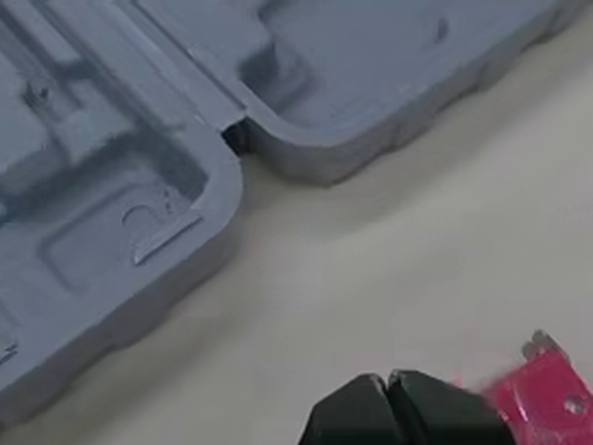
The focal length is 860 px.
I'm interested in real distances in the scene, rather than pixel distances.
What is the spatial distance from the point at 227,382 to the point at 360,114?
0.06 metres

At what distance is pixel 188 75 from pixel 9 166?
0.04 m

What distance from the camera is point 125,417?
167mm

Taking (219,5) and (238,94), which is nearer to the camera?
(238,94)

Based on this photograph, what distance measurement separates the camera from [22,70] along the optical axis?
195 mm

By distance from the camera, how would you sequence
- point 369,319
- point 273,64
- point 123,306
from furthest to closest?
point 273,64 > point 369,319 > point 123,306

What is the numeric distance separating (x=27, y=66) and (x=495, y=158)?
0.11 metres

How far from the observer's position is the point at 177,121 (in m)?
0.18

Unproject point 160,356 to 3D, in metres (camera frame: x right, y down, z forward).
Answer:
(-0.028, 0.028, 0.174)

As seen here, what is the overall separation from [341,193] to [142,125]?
4.6cm

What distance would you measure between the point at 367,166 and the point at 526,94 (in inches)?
1.75

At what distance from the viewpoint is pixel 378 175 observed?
0.20 m

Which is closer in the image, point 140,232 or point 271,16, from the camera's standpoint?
point 140,232

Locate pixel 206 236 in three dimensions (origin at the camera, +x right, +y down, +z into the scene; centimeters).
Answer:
(-1.7, 0.3, 16.2)

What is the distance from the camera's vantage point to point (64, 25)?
191 mm

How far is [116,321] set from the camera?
0.16 metres

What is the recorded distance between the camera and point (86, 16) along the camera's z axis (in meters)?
0.19

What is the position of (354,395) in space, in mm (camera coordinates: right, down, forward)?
(6, 17, 84)

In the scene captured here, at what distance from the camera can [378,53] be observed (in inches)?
8.36

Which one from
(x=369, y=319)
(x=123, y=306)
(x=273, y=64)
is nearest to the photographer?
(x=123, y=306)

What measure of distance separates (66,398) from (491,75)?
12.1 cm

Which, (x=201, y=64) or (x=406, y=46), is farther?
(x=406, y=46)

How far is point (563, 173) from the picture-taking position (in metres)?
0.20
